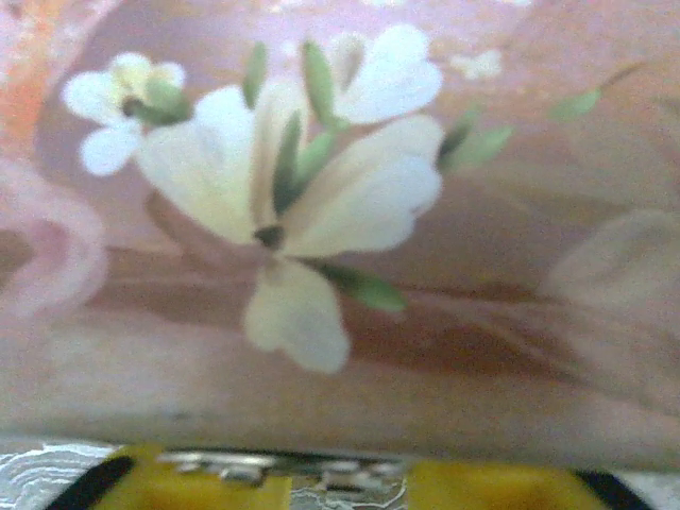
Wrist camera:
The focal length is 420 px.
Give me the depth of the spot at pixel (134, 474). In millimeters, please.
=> about 60 mm
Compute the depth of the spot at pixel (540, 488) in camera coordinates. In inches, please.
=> about 2.3 in
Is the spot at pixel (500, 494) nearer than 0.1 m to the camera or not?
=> yes
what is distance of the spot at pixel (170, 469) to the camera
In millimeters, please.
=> about 63 mm
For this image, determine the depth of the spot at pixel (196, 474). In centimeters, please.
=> about 6.2 cm
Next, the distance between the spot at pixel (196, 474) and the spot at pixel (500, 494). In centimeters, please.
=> about 4.5 cm
